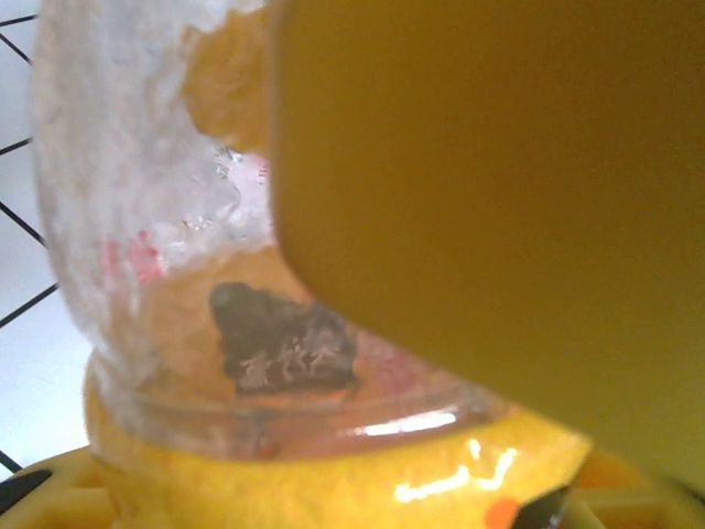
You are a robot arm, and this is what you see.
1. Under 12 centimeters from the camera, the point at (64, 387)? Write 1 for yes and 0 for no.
0
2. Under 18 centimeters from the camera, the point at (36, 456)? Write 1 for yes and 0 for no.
0
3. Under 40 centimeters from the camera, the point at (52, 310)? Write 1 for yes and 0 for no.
1
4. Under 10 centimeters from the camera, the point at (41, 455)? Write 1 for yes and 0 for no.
0
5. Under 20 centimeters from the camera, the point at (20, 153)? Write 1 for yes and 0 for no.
0
